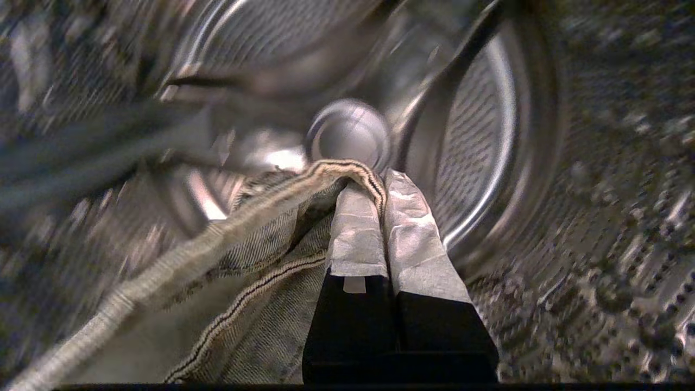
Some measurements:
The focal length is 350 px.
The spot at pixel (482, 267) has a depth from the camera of 46 centimetres.
